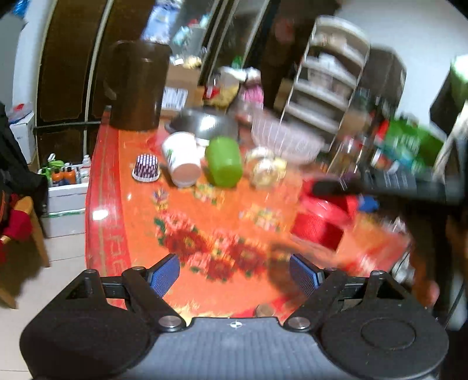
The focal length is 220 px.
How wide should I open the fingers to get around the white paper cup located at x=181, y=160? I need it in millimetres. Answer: about 60 mm
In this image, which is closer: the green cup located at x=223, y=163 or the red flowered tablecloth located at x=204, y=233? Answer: the red flowered tablecloth
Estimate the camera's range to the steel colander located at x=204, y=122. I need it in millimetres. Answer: about 569 mm
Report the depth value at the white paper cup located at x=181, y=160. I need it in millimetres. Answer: about 331 mm
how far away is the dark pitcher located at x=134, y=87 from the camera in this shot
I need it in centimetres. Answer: about 45.5 cm
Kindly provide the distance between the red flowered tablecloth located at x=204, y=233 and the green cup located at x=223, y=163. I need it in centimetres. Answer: about 14.0 cm
